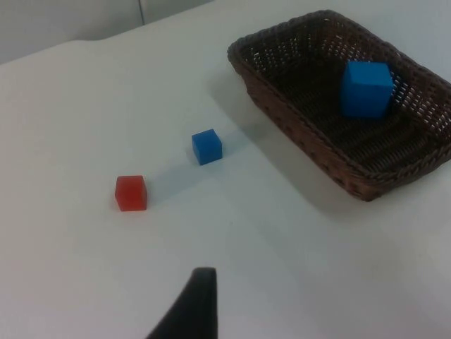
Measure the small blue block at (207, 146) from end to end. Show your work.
Real size ~ 3.7 cm
Opposite edges: (202, 132), (212, 161)
Apparent size = sqrt((212 - 202)**2 + (161 - 132)**2) = 31 px
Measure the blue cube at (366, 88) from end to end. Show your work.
Real size ~ 6.9 cm
Opposite edges: (365, 117), (368, 62)
Apparent size = sqrt((368 - 365)**2 + (117 - 62)**2) = 55 px
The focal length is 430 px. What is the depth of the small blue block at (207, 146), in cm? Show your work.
Distance from the camera = focal length * real size / apparent size = 430 * 3.7 / 31 = 51.3 cm
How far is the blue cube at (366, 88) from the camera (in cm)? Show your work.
Distance from the camera = focal length * real size / apparent size = 430 * 6.9 / 55 = 53.9 cm
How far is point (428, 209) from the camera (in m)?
0.477
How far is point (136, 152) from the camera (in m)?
0.545
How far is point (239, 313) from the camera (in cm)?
40.6
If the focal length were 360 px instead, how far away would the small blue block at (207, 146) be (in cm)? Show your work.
Distance from the camera = focal length * real size / apparent size = 360 * 3.7 / 31 = 43.0 cm
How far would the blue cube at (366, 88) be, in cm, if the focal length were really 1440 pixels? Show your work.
Distance from the camera = focal length * real size / apparent size = 1440 * 6.9 / 55 = 180.7 cm
